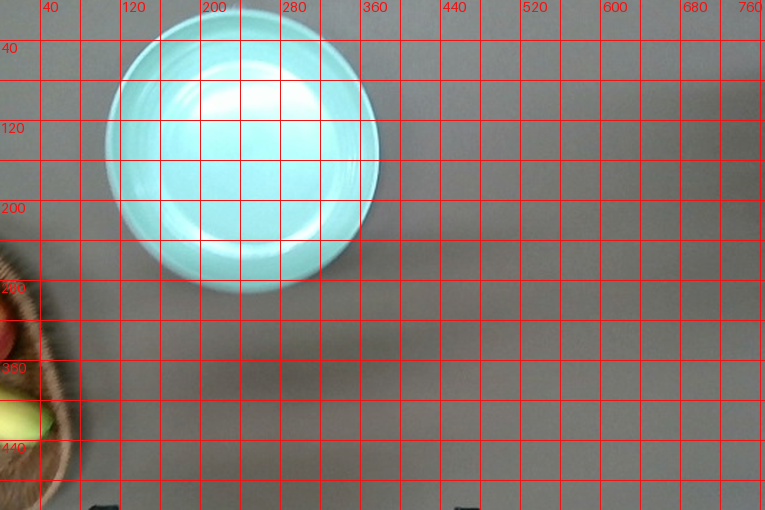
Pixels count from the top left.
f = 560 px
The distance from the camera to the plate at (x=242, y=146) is 42.2 cm.
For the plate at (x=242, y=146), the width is 19.9 cm.
